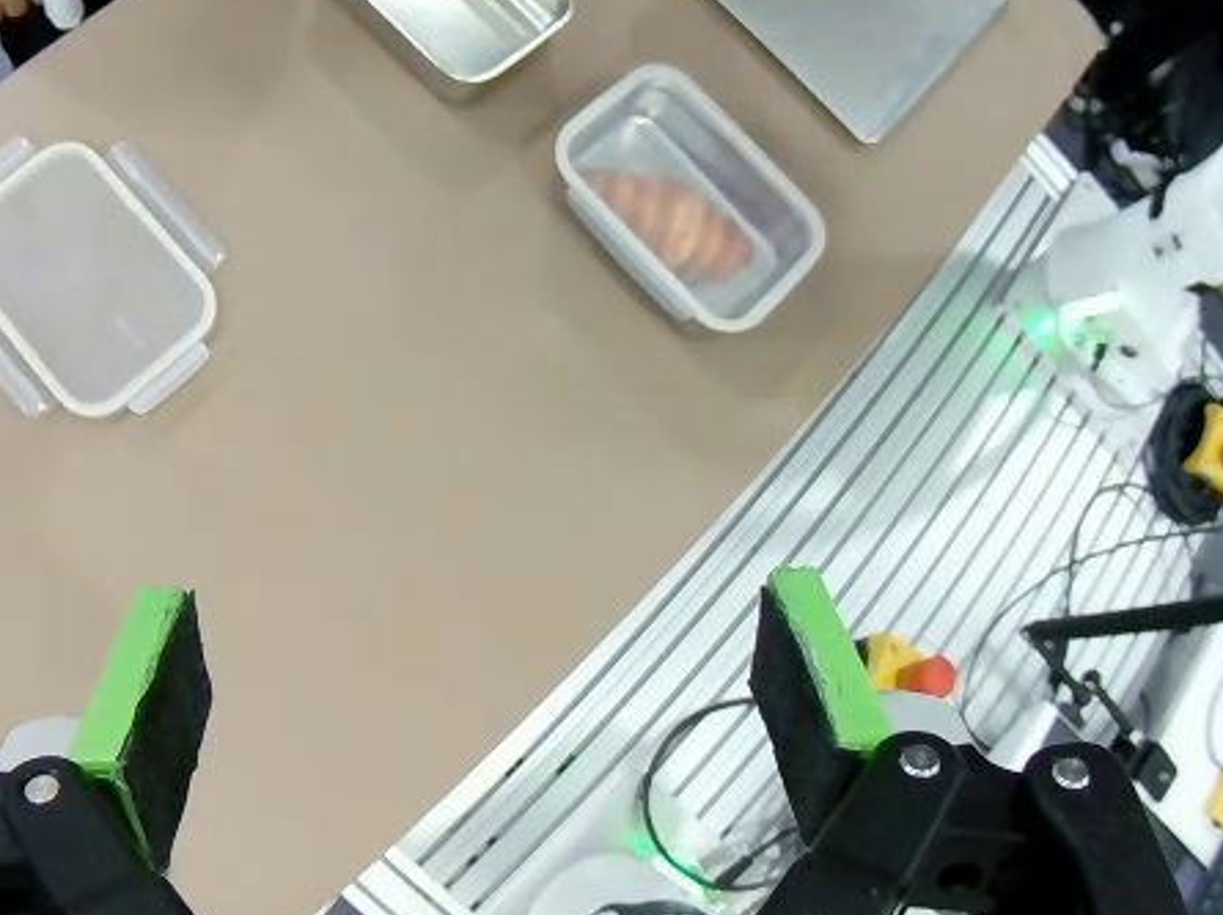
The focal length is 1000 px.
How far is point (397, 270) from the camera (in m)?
0.698
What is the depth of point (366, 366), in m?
0.675
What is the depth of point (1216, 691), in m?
0.842
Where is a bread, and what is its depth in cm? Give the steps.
Location: (696, 243)
Edge pixels: (630, 174), (733, 277)
Size in the image = sqrt((733 - 630)^2 + (277 - 174)^2) = 146 px
Physical size: about 10.9 cm
Distance = focal length * physical size / size in the image = 1000 * 10.9 / 146 = 74.7 cm
